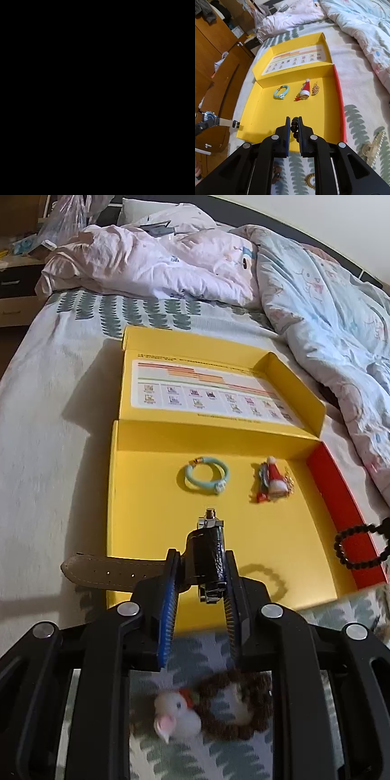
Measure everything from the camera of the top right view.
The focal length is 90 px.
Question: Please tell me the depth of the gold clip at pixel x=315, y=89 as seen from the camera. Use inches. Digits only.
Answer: 11.5

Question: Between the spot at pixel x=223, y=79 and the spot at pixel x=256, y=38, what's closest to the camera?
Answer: spot at pixel x=223, y=79

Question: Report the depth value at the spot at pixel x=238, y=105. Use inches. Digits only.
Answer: 17.3

